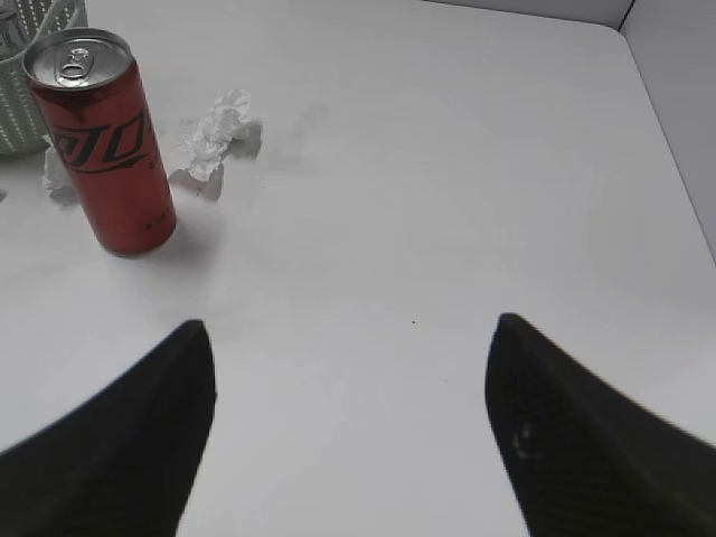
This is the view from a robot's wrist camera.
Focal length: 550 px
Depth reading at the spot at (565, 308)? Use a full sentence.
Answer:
The distance between the lens and the spot at (565, 308) is 381 millimeters.
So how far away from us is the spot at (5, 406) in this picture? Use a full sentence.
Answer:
Measured from the camera, the spot at (5, 406) is 306 millimeters away.
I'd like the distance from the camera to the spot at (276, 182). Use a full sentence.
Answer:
The distance between the lens and the spot at (276, 182) is 430 millimeters.
